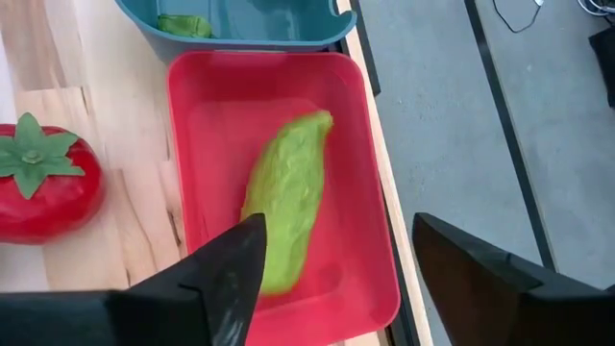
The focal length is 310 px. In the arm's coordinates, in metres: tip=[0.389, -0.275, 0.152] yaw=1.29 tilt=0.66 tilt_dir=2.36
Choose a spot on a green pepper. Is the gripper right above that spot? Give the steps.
Green pepper: pixel (286, 178)
Where the gripper would land: (273, 233)
Offset right in the picture ≈ 0.008 m
Offset up in the picture ≈ 0.038 m
Picture right, in the arm's axes = (cos(yaw), sin(yaw)) = (cos(1.29), sin(1.29)) = (0.277, 0.961)
Picture up, in the arm's axes = (-sin(yaw), cos(yaw)) = (-0.961, 0.277)
Move = offset right × picture right + offset up × picture up = 0.008 × (0.277, 0.961) + 0.038 × (-0.961, 0.277) = (-0.034, 0.018) m
Target = tip + move = (0.389, -0.275) + (-0.034, 0.018) = (0.355, -0.257) m
Distance to move = √((-0.034)² + 0.018²) = 0.038 m
Lined up (within 0.02 m)? 0.038 ≥ 0.02, so no
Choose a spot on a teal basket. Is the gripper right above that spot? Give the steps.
Teal basket: pixel (289, 25)
Where the gripper would land: (273, 233)
Offset right in the picture ≈ 0.016 m
Offset up in the picture ≈ 0.179 m
Picture right, in the arm's axes = (cos(yaw), sin(yaw)) = (cos(1.29), sin(1.29)) = (0.277, 0.961)
Picture up, in the arm's axes = (-sin(yaw), cos(yaw)) = (-0.961, 0.277)
Move = offset right × picture right + offset up × picture up = 0.016 × (0.277, 0.961) + 0.179 × (-0.961, 0.277) = (-0.168, 0.065) m
Target = tip + move = (0.389, -0.275) + (-0.168, 0.065) = (0.221, -0.210) m
Distance to move = √((-0.168)² + 0.065²) = 0.180 m
Lined up (within 0.02 m)? 0.180 ≥ 0.02, so no
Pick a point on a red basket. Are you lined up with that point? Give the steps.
Red basket: pixel (240, 92)
Where the gripper would land: (273, 233)
Offset right in the picture ≈ -0.023 m
Offset up in the picture ≈ 0.107 m
Picture right, in the arm's axes = (cos(yaw), sin(yaw)) = (cos(1.29), sin(1.29)) = (0.277, 0.961)
Picture up, in the arm's axes = (-sin(yaw), cos(yaw)) = (-0.961, 0.277)
Move = offset right × picture right + offset up × picture up = -0.023 × (0.277, 0.961) + 0.107 × (-0.961, 0.277) = (-0.109, 0.008) m
Target = tip + move = (0.389, -0.275) + (-0.109, 0.008) = (0.280, -0.267) m
Distance to move = √((-0.109)² + 0.008²) = 0.109 m
Lined up (within 0.02 m)? 0.109 ≥ 0.02, so no
